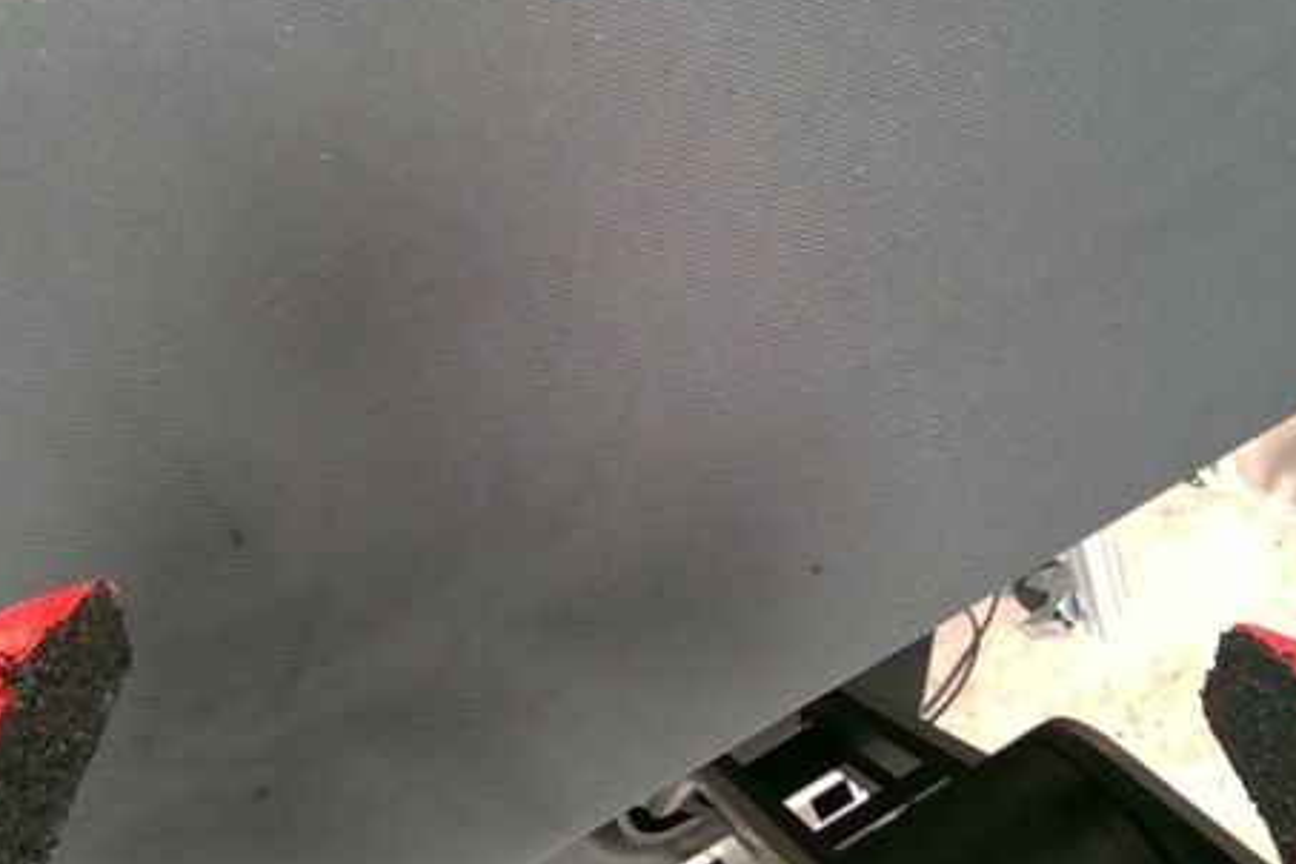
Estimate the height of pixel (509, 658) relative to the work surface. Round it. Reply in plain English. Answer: It's 0 inches up.
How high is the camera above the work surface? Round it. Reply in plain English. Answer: The camera is at 7 inches.
